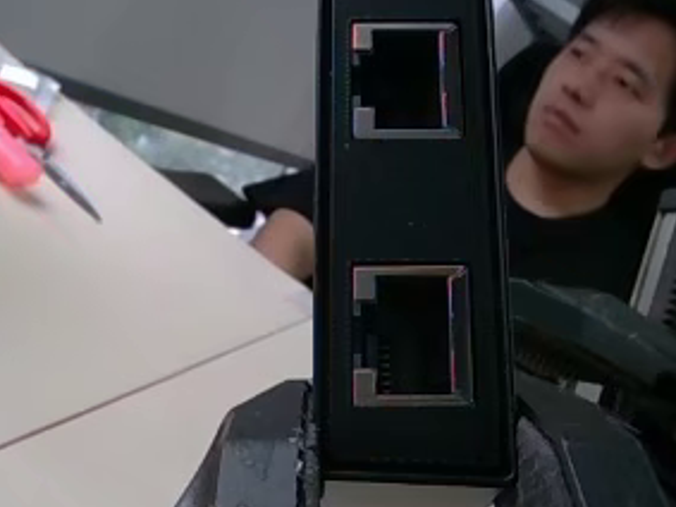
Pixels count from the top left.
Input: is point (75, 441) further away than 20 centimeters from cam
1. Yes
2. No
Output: 1
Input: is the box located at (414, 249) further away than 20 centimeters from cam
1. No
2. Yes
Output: 1
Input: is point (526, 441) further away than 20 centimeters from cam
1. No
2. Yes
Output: 1
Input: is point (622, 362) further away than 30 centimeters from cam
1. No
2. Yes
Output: 1
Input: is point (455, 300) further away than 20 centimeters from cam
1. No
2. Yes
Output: 1
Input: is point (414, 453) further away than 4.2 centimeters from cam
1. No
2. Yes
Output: 2
